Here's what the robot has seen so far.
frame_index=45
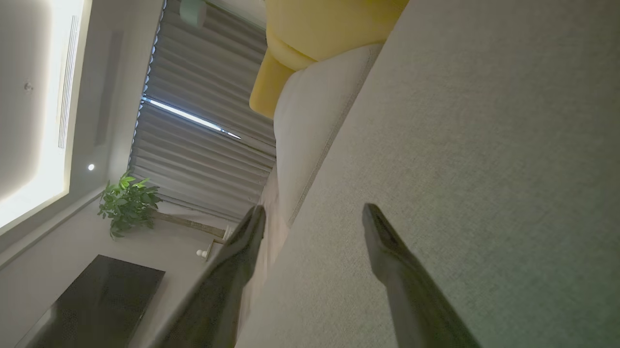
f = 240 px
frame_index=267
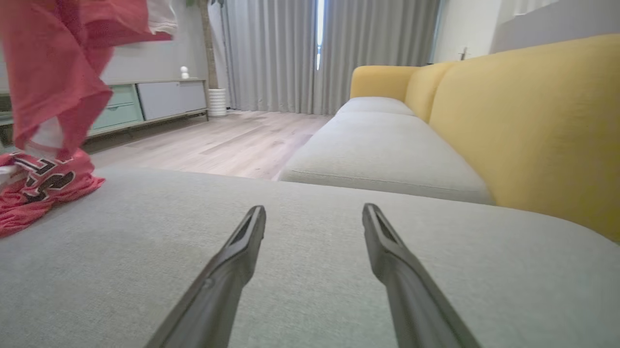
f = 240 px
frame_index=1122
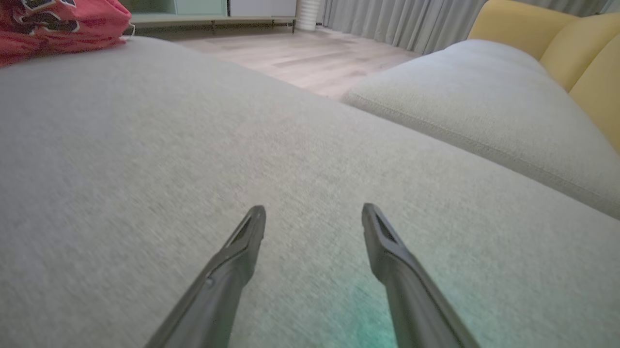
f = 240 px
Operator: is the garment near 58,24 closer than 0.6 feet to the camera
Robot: no
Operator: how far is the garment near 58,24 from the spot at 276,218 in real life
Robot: 1.3 feet
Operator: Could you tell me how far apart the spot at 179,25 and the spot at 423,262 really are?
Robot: 9.1 feet
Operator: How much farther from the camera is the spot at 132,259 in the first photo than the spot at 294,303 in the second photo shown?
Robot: 8.2 feet
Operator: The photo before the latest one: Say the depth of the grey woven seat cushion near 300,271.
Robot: 0.8 feet
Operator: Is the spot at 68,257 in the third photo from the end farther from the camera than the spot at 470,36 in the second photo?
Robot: yes
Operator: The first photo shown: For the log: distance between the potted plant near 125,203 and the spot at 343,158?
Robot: 11.2 feet
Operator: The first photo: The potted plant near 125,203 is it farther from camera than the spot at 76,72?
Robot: yes
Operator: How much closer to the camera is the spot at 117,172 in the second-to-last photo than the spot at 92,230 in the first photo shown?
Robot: 7.5 feet
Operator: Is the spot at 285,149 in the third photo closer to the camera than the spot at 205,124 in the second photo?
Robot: yes
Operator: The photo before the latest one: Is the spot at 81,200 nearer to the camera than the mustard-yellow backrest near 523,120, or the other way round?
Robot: the spot at 81,200
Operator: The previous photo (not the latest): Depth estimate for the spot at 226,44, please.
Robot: 11.7 feet
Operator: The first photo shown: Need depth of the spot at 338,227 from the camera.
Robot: 0.9 feet
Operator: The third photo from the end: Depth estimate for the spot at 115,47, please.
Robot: 9.1 feet
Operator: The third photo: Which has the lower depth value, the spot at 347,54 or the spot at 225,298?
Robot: the spot at 225,298
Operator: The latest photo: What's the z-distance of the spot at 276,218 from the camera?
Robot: 0.4 feet
